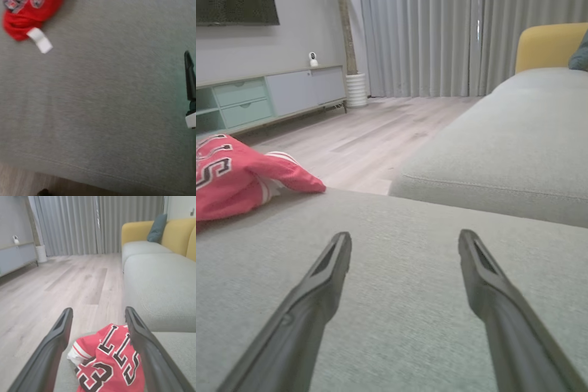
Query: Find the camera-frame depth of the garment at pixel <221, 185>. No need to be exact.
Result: about 34 cm
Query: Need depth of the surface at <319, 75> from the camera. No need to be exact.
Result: about 276 cm
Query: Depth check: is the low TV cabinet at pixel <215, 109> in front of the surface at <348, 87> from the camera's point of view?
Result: yes
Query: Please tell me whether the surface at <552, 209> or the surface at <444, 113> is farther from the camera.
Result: the surface at <444, 113>
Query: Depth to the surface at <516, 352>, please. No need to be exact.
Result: about 6 cm
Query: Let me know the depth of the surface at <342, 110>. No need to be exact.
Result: about 340 cm
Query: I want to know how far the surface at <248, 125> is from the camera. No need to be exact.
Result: about 219 cm
